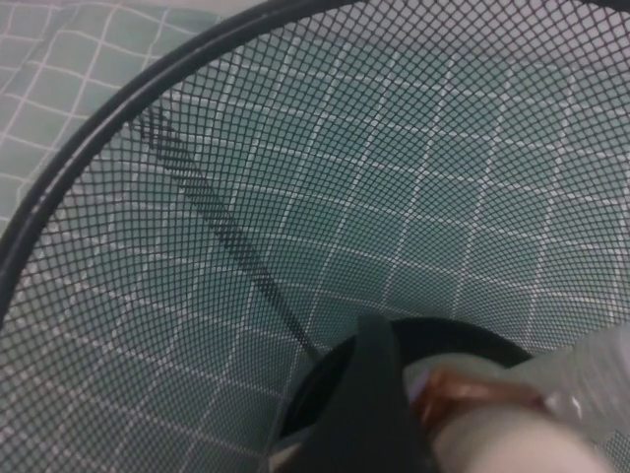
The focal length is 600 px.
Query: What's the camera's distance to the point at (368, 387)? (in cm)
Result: 9 centimetres
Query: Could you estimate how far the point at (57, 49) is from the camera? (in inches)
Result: 18 inches
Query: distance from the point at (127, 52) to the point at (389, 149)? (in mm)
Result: 211 millimetres
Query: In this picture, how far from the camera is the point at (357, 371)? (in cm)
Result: 9 centimetres
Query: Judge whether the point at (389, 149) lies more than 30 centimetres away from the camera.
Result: yes
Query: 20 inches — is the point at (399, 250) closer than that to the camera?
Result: yes
